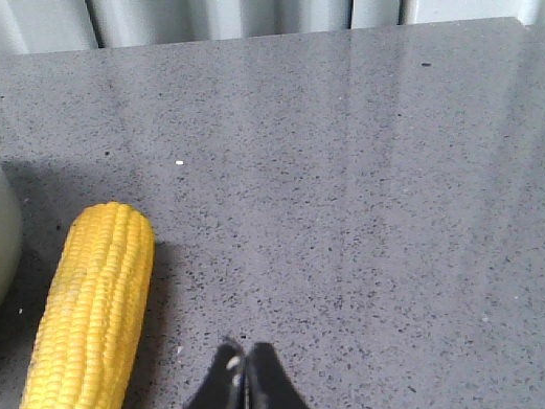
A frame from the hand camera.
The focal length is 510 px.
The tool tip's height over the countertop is 13 centimetres.
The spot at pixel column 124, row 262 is 4 centimetres above the countertop.
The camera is 23 centimetres above the countertop.
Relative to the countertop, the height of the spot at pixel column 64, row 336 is 5 centimetres.
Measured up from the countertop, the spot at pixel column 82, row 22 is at 3 centimetres.
